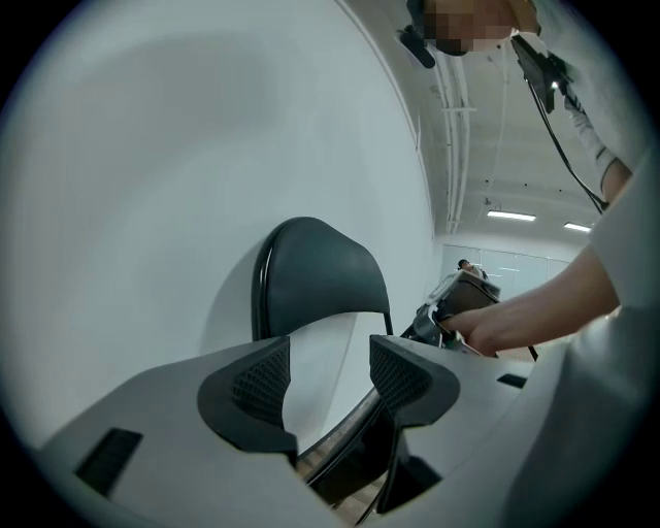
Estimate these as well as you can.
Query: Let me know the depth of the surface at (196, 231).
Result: Roughly 16.1 cm.
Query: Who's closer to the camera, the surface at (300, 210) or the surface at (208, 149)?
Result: The surface at (208, 149) is in front.
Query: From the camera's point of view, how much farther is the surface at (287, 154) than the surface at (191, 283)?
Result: That's about 8.4 cm.
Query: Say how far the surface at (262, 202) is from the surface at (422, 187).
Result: Somewhere around 187.3 cm.
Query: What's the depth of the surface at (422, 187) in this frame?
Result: I'd say 150.0 cm.
